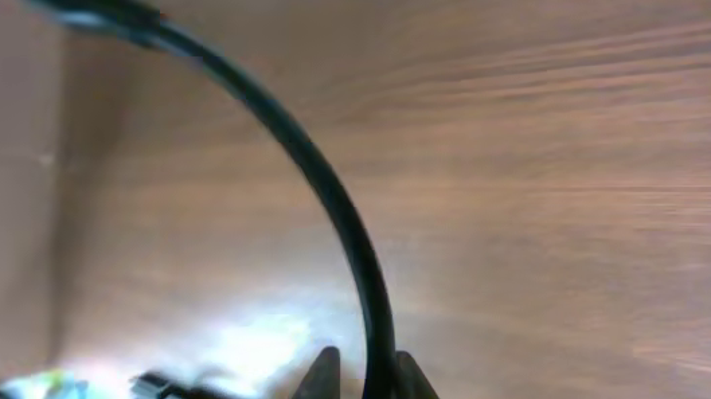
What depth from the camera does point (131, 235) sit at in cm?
66.6

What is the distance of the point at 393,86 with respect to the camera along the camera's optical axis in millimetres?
394

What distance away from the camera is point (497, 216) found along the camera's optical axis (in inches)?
12.93

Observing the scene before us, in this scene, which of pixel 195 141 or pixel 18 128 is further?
pixel 18 128

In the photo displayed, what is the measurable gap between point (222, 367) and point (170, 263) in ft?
0.55

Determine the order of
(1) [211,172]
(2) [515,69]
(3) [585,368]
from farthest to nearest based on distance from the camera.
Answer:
1. (1) [211,172]
2. (2) [515,69]
3. (3) [585,368]

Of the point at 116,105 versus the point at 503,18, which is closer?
the point at 503,18

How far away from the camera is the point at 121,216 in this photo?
68.6 centimetres

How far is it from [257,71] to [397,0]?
0.627ft

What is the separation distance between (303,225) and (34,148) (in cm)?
65.2

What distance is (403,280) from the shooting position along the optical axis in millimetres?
376

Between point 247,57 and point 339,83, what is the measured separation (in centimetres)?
15.2

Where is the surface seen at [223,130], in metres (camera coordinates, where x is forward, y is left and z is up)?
(0.542, 0.160, 0.083)

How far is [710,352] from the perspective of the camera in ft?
0.81

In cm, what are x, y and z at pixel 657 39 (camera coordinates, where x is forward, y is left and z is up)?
(27.3, -19.4, 10.3)

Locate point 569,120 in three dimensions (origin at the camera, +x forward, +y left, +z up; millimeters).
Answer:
(302, -151, 56)

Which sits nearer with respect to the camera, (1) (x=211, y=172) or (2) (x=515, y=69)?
(2) (x=515, y=69)

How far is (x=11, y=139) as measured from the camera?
785 mm

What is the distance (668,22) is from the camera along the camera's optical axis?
0.886ft

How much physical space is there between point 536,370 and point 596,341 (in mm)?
46

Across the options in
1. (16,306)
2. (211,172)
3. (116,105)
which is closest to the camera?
(211,172)

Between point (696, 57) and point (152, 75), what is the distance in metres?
0.65

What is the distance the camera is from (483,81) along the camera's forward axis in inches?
13.52
